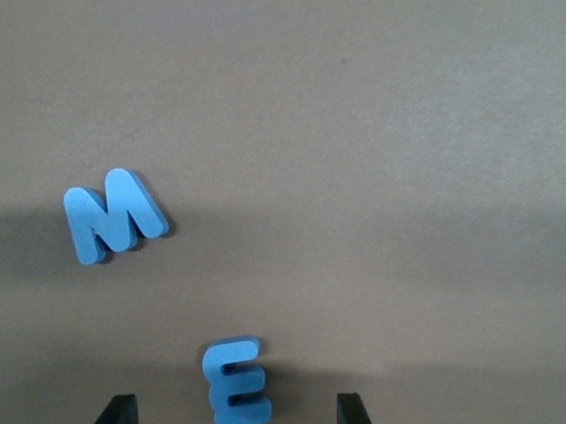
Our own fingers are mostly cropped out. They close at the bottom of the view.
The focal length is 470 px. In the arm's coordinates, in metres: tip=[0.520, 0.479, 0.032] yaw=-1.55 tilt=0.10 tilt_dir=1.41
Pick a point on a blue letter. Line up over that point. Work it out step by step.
Blue letter: pixel (97, 222)
Where the gripper would land: (248, 376)
Error right in the image ≈ -0.061 m
Error up in the image ≈ 0.064 m
Image right, in the arm's axes = (cos(yaw), sin(yaw)) = (cos(-1.55), sin(-1.55)) = (0.021, -1.000)
Image up, in the arm's axes = (-sin(yaw), cos(yaw)) = (1.000, 0.021)
Move = error right × image right + error up × image up = -0.061 × (0.021, -1.000) + 0.064 × (1.000, 0.021) = (0.063, 0.062) m
New position = tip + move = (0.520, 0.479) + (0.063, 0.062) = (0.583, 0.541) m
Distance to move = √(0.063² + 0.062²) = 0.088 m
Lined up before moving (within 0.02 m)? 0.088 ≥ 0.02, so no
